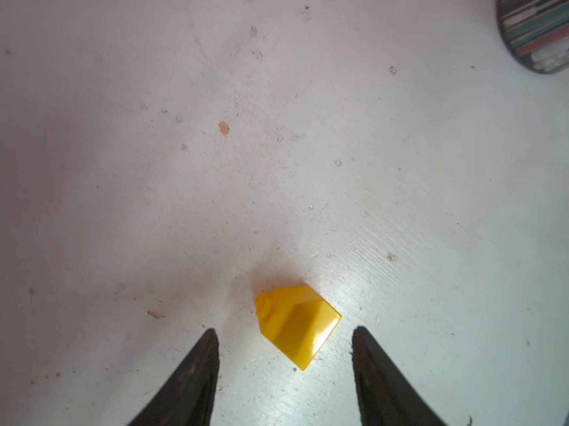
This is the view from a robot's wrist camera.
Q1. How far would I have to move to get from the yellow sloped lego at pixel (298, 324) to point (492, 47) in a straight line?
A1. 10 inches

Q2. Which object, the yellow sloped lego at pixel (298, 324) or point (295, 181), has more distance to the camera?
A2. point (295, 181)

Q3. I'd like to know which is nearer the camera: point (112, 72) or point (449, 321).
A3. point (112, 72)

